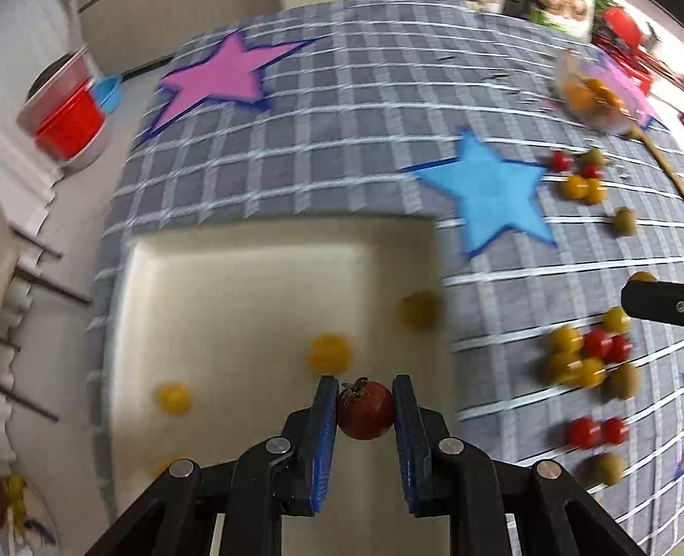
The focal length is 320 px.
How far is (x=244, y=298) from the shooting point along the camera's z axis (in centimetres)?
20.2

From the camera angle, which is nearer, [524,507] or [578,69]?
[524,507]

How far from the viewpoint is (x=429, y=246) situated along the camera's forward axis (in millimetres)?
194

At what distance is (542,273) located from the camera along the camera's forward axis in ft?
0.651

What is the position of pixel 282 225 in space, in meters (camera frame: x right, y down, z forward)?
(-0.037, -0.033, 0.193)

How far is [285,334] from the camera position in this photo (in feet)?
0.629

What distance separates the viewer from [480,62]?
0.968 feet

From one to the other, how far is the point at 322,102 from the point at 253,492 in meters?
0.301

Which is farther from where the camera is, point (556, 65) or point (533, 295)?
point (556, 65)

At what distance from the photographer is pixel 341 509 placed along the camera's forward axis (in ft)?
0.495

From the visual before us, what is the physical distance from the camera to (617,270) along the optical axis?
7.67 inches

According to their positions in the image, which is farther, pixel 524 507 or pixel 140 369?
pixel 140 369

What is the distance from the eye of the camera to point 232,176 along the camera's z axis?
0.243m

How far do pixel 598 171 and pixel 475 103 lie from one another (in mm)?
136

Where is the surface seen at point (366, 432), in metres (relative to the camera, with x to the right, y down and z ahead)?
(0.008, 0.056, 0.106)

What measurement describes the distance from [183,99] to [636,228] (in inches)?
19.58

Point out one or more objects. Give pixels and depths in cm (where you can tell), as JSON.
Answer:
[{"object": "grey checked cloth", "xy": [363, 120], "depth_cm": 25.7}, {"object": "pink star", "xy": [218, 79], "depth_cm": 30.4}, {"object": "red bucket", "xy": [70, 120]}, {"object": "blue star", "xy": [493, 195], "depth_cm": 22.4}]

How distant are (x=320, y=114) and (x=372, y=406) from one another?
0.824ft
